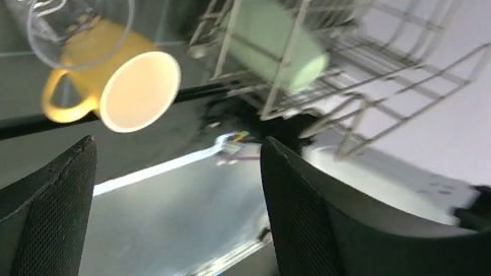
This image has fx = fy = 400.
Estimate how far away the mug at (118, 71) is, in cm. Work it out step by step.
Physical size ≈ 8.2 cm
Edges: (97, 115), (138, 33)
Size in pixels = √((138 − 97)² + (115 − 33)²) = 92 px
Distance = focal length × physical size ÷ size in pixels = 400 × 8.2 ÷ 92 = 35.7 cm
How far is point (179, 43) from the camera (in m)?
0.496
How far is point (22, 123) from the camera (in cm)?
41.1
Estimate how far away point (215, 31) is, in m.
0.493
